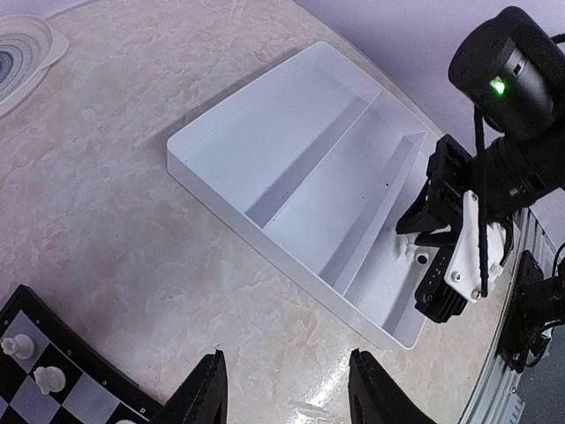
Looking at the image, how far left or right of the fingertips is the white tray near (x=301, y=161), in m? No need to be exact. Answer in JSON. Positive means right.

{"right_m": 0.02}

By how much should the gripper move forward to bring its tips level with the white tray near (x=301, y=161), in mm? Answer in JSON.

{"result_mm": 241}

